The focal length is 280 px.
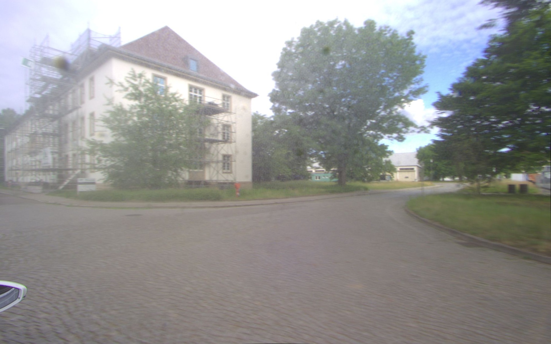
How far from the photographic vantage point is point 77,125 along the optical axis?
31.2 m

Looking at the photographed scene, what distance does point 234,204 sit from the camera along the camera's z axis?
1740 centimetres

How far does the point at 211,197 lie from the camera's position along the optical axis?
18421mm

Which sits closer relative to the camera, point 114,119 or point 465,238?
point 465,238

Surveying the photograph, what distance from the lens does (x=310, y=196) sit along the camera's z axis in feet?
77.8

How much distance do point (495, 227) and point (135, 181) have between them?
2367 cm

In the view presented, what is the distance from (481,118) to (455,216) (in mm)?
13717

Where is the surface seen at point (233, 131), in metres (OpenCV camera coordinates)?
(-5.22, -5.46, 34.70)

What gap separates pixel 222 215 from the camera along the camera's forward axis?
38.0ft

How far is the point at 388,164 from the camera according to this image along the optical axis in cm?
5855

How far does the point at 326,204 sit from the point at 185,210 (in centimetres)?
790

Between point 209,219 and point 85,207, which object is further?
point 85,207

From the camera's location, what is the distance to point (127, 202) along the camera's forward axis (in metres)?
17.6

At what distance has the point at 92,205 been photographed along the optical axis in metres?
16.7

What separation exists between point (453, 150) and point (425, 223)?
12.2 m

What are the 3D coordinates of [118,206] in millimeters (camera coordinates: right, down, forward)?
(-9087, 1638, 16269)

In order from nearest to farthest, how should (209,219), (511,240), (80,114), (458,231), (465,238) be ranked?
(511,240), (465,238), (458,231), (209,219), (80,114)

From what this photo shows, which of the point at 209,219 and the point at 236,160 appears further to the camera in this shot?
the point at 236,160

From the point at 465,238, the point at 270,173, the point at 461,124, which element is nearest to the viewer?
the point at 465,238

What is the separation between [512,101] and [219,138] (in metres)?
26.4

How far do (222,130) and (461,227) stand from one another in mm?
28506

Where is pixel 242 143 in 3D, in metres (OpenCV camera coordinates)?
(-4.26, -4.16, 35.77)

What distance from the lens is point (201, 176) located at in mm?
31071
